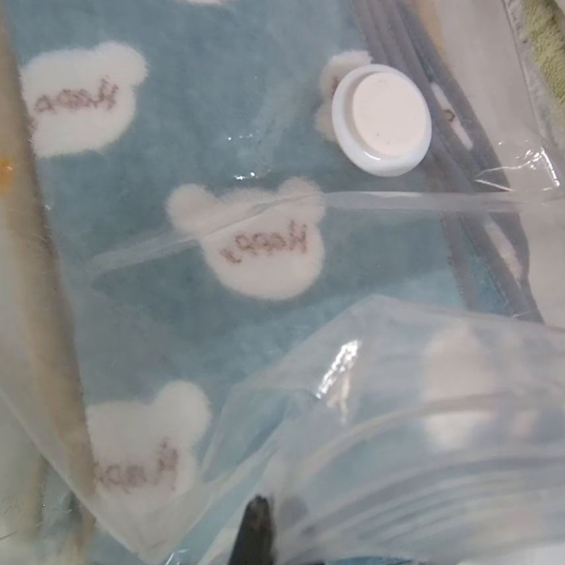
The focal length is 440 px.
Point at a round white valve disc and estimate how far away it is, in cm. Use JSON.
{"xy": [383, 122], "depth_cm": 17.9}
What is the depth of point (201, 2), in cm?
17.9
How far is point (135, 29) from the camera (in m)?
0.170
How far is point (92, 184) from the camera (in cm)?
16.8
